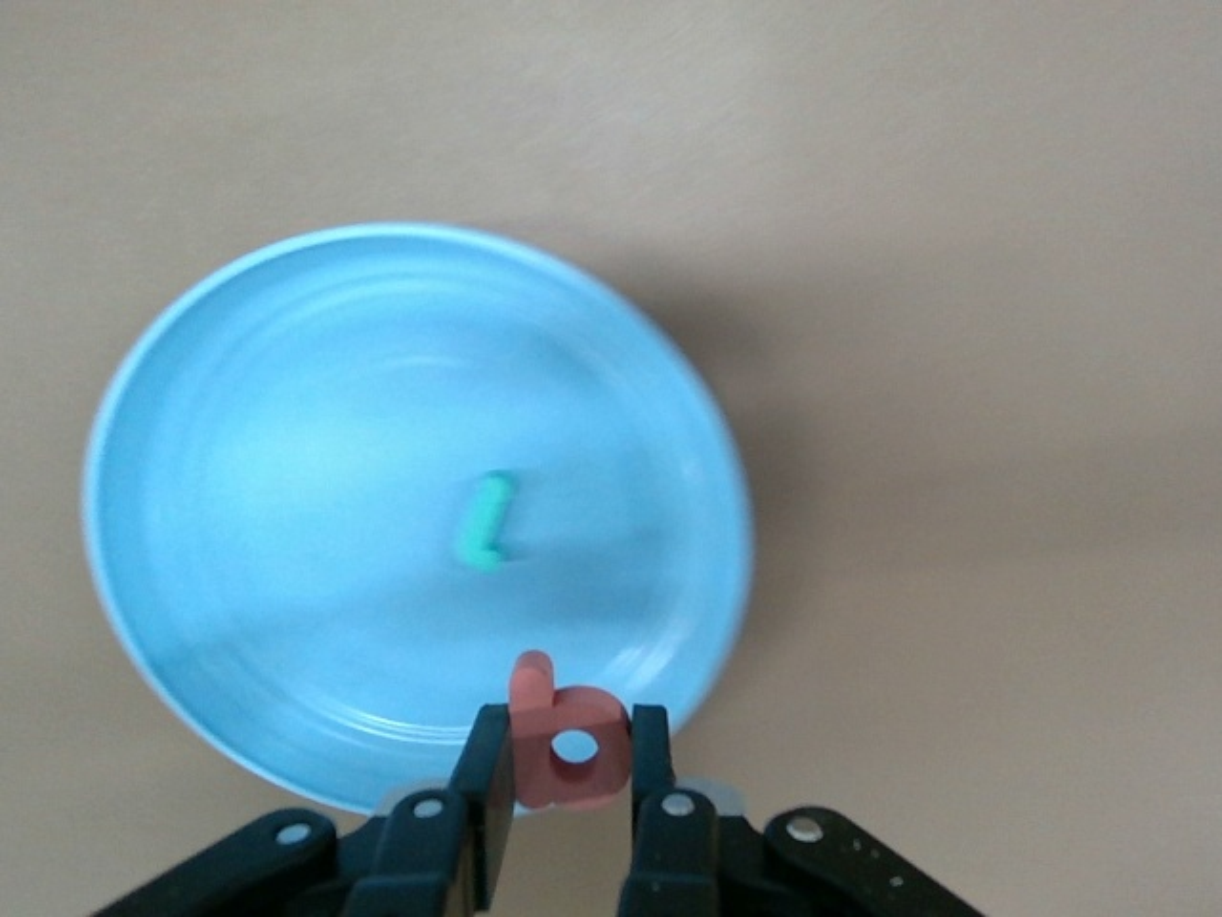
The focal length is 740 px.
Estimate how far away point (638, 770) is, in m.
0.131
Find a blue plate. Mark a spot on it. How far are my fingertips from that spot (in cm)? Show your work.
Where the fingertips would meet: pixel (570, 746), depth ≈ 16.4 cm
Blue plate: pixel (401, 457), depth ≈ 23.2 cm
Forward = object depth − fingertip depth = 23.2 − 16.4 = 6.8 cm
Right of the fingertips ≈ -5.7 cm
Down from the fingertips ≈ -6.5 cm
Straight-line distance = √(forward² + right² + down²) = √(6.8² + (-5.7)² + (-6.5)²) = 11.0 cm
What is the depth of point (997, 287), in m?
0.229
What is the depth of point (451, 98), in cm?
20.8
